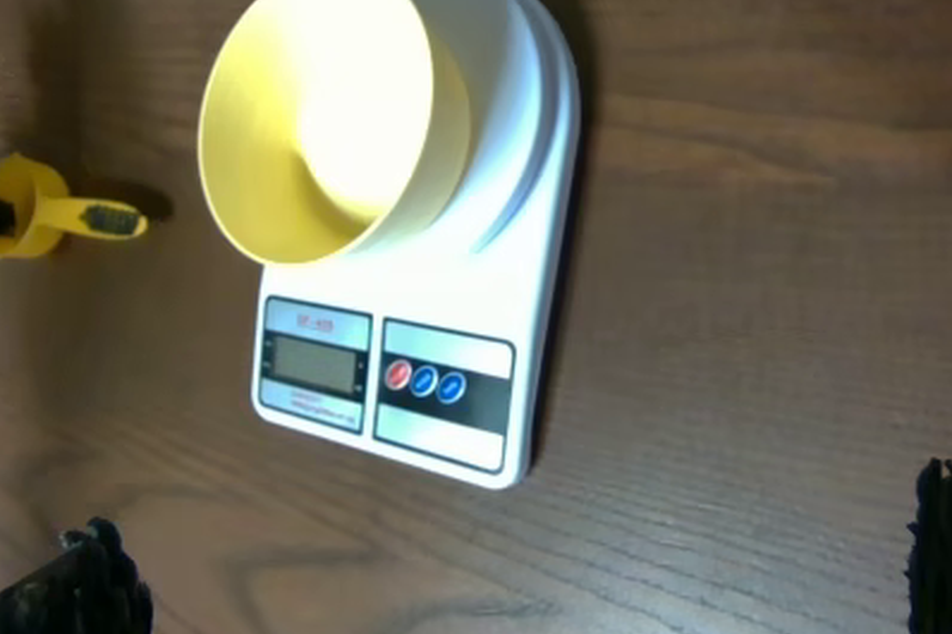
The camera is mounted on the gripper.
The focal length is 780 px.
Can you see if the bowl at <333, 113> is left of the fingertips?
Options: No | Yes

Yes

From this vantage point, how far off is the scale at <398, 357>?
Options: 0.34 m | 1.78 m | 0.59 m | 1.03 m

0.34 m

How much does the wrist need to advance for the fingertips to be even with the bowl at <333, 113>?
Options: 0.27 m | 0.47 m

0.27 m

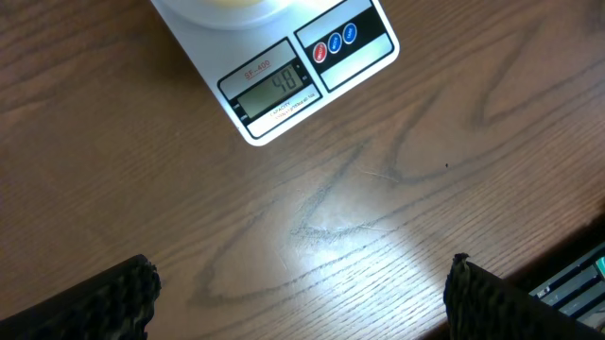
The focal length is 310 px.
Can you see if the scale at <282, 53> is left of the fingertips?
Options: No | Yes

Yes

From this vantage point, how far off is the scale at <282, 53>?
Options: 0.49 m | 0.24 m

0.24 m

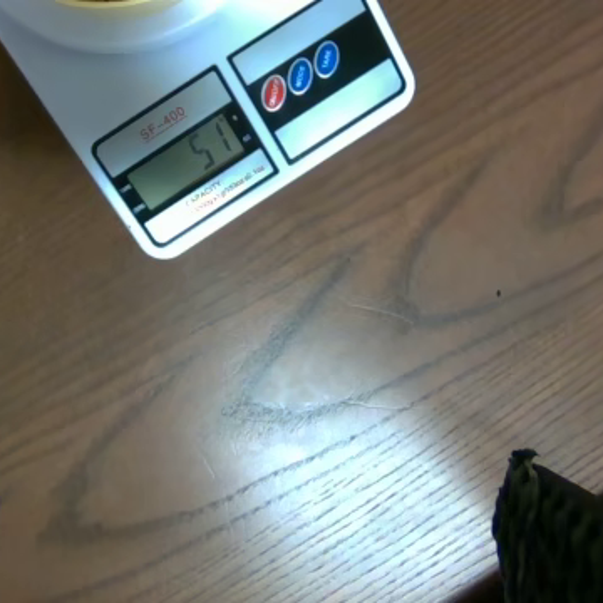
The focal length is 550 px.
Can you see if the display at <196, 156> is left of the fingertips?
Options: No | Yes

Yes

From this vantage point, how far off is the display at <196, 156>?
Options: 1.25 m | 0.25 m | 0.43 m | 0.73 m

0.25 m

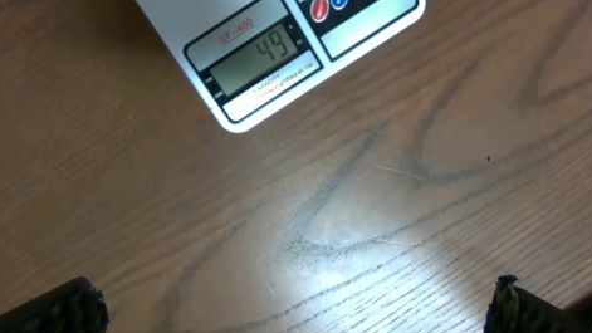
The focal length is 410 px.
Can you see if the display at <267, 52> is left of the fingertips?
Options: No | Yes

Yes

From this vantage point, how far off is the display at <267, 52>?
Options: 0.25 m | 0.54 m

0.25 m

